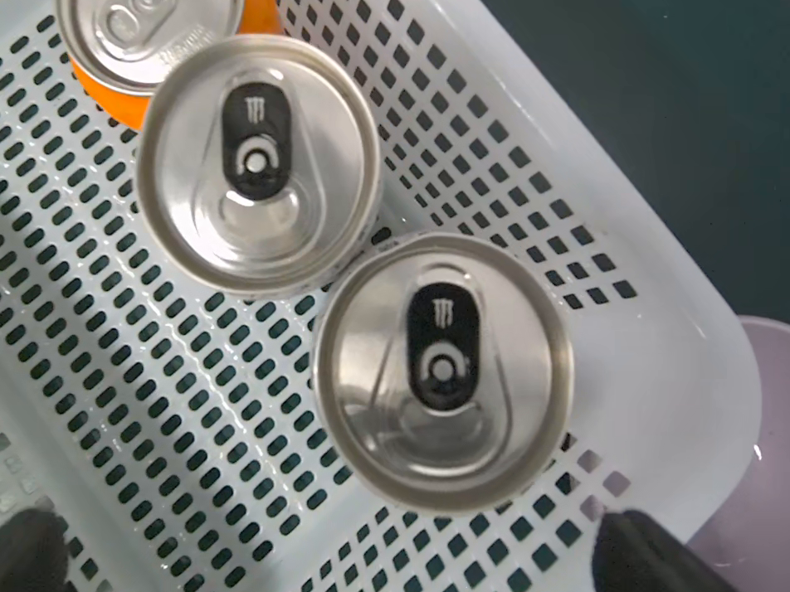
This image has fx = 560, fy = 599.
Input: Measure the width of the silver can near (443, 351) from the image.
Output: Approximately 5.4 centimeters
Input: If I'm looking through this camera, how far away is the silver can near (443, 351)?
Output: Approximately 11.9 centimeters
